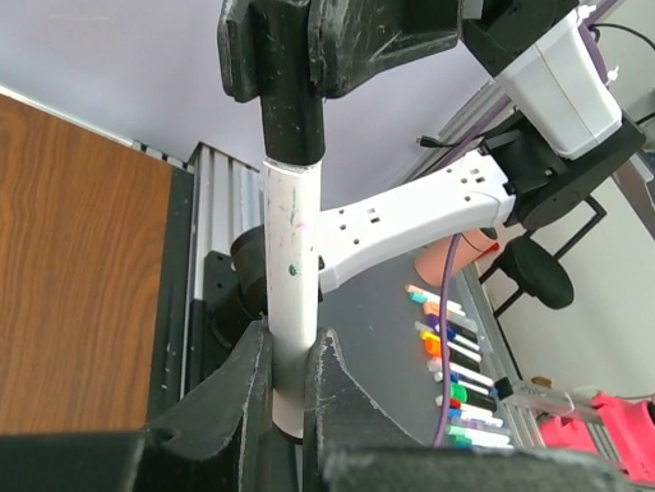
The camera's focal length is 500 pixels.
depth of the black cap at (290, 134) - 97mm
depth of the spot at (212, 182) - 672mm
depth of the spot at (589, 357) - 2194mm
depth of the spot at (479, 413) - 698mm
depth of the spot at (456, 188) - 456mm
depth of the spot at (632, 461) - 835mm
